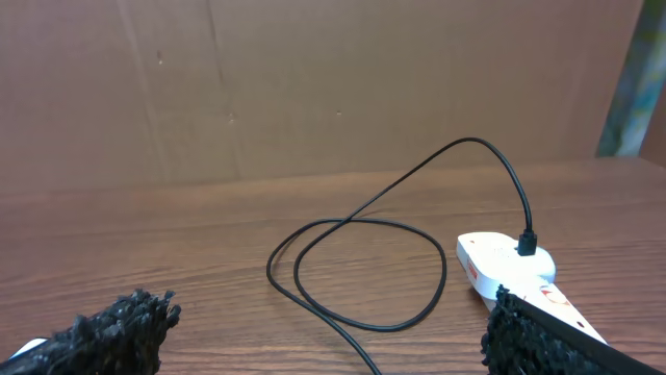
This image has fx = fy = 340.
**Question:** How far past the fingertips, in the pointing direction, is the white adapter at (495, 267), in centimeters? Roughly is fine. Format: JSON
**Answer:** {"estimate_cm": 17}

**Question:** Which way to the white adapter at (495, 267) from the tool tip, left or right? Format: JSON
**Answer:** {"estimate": "right"}

